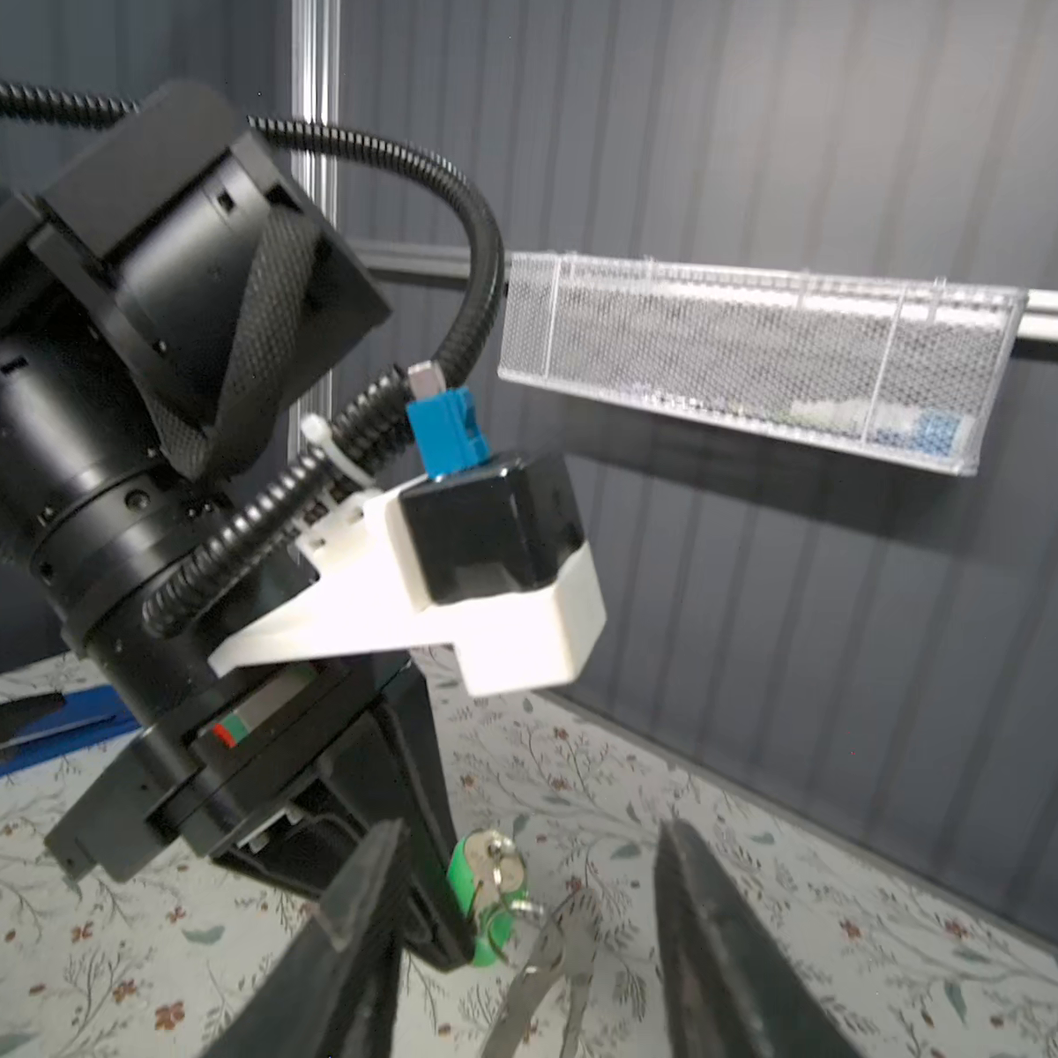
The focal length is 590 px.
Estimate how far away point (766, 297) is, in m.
0.448
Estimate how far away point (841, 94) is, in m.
0.486
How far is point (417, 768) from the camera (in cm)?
17.3
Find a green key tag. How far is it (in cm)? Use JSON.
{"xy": [487, 868], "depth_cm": 16.8}
